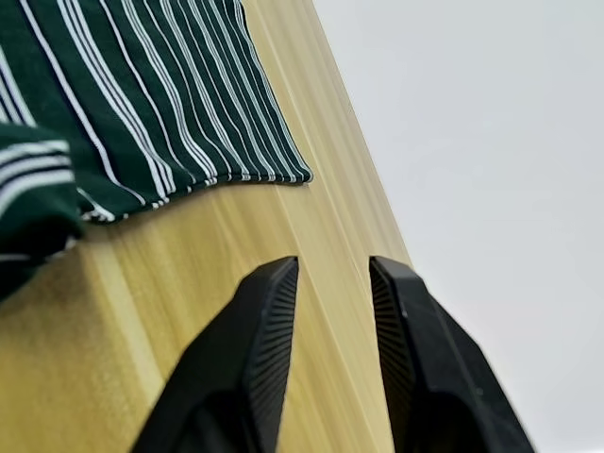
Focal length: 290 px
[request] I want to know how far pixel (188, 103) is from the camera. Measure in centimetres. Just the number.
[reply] 19.5
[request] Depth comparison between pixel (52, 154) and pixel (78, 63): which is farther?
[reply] pixel (78, 63)
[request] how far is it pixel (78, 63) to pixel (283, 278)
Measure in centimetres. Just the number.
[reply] 14.2
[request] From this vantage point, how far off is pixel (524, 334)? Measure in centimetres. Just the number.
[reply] 58.5
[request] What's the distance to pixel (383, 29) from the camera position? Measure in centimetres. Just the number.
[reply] 56.4
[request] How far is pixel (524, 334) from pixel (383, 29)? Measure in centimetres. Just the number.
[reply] 67.4
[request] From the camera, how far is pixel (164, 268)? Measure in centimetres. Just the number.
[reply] 13.7
